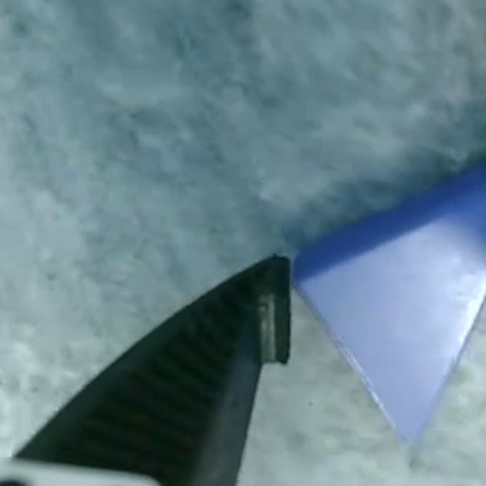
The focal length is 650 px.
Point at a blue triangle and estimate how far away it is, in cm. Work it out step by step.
Pixel: (396, 284)
Edge pixels: (334, 234), (482, 302)
Size in the image = sqrt((482 - 334)**2 + (302 - 234)**2) = 163 px
Physical size ~ 2.8 cm
Depth = focal length * physical size / size in the image = 650 * 2.8 / 163 = 11.2 cm
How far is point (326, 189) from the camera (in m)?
0.12
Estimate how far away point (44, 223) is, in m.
0.12
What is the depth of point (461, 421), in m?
0.14
